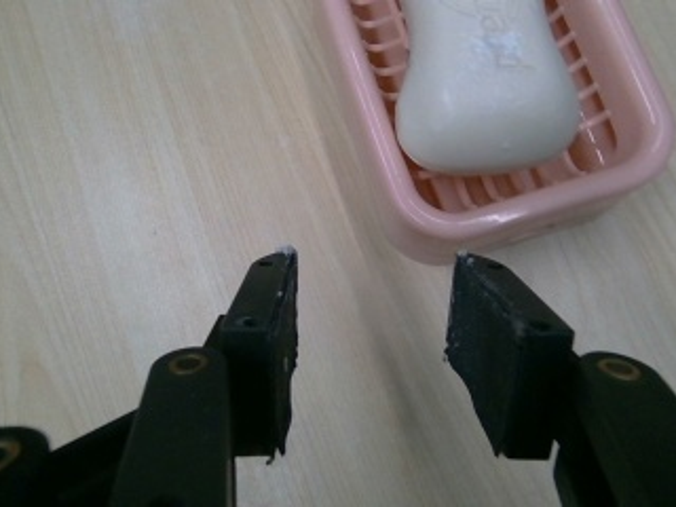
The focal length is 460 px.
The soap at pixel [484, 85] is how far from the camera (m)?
0.119 metres

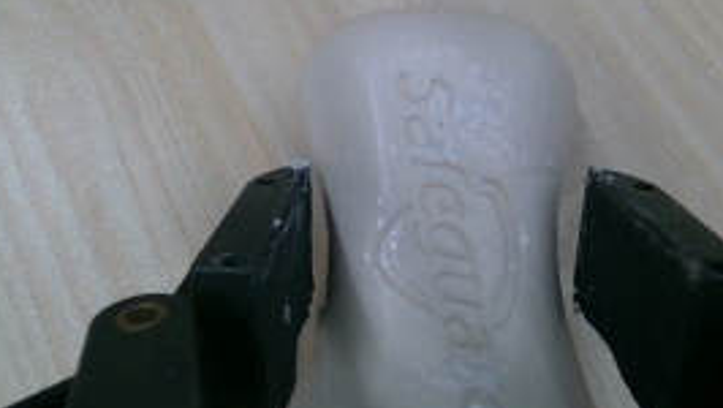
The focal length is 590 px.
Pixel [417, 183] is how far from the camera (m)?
0.080 metres

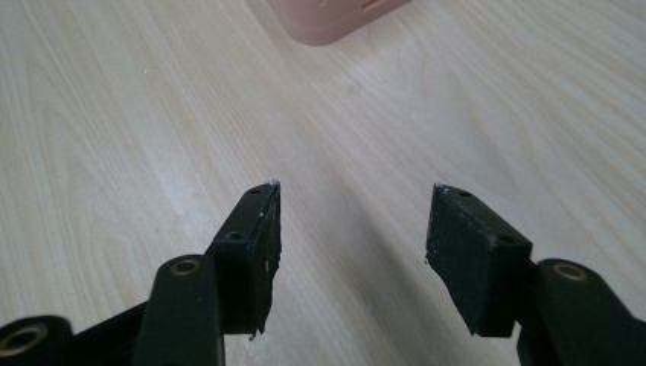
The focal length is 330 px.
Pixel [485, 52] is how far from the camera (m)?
0.167 metres

